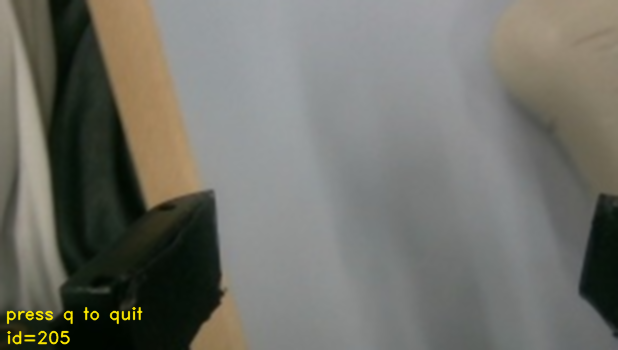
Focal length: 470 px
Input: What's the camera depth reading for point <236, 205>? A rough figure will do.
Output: 0.17 m
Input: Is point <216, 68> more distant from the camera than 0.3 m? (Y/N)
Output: N
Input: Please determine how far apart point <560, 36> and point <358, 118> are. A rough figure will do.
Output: 0.07 m
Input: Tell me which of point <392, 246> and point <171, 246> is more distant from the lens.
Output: point <392, 246>
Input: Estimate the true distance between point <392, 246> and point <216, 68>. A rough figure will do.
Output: 0.09 m
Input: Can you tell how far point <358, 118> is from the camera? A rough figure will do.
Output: 0.16 m
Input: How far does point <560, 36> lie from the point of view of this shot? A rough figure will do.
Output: 0.12 m
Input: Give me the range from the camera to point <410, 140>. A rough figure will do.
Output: 0.16 m
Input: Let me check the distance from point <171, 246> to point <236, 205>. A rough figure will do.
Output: 0.10 m
